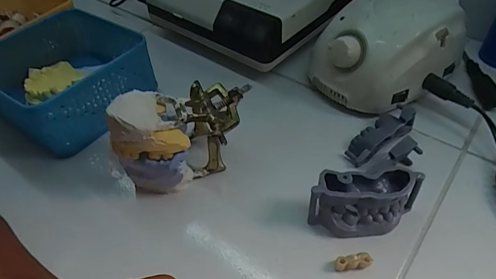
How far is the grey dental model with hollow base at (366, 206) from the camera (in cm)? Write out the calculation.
Edge pixels: (308, 204), (415, 199)
Real size ≈ 7.8 cm
Size in the image = sqrt((415 - 308)^2 + (204 - 199)^2) = 107 px
Focal length ≈ 370 px
Depth = focal length * real size / size in the image = 370 * 7.8 / 107 = 27.0 cm
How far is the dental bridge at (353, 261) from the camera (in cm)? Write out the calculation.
Edge pixels: (334, 265), (372, 258)
Real size ≈ 2.7 cm
Size in the image = sqrt((372 - 334)^2 + (265 - 258)^2) = 39 px
Depth = focal length * real size / size in the image = 370 * 2.7 / 39 = 25.6 cm
